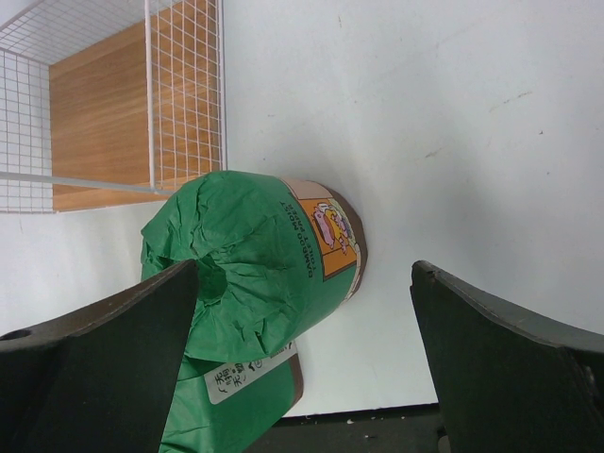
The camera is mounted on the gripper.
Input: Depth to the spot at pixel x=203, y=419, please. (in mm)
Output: approx. 157 mm
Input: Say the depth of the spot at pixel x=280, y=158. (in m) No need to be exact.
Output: approx. 0.32 m
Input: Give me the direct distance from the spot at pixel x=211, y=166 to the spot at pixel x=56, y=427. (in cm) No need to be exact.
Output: approx. 29 cm
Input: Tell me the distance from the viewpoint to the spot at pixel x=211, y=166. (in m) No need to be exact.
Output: approx. 0.34 m
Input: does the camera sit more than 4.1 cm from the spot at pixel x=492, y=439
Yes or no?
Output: yes
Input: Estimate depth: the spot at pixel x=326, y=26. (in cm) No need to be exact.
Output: approx. 29 cm
